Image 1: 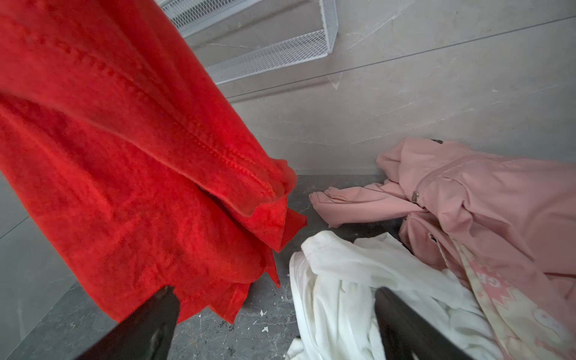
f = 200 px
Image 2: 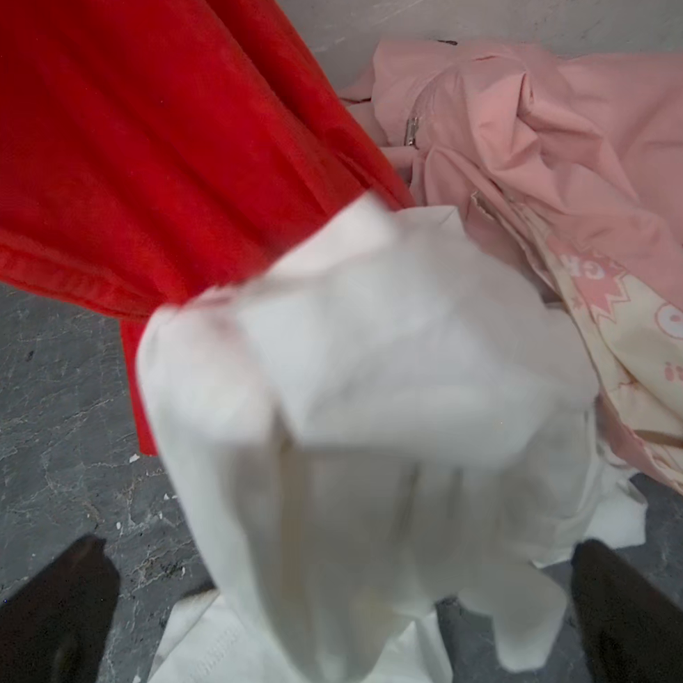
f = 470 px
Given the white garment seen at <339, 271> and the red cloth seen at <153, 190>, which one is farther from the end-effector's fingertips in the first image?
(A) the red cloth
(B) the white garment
(B) the white garment
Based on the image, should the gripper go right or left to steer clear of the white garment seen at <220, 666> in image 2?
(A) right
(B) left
(A) right
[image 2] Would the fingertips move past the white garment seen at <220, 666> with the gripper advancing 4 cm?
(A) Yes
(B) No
(B) No
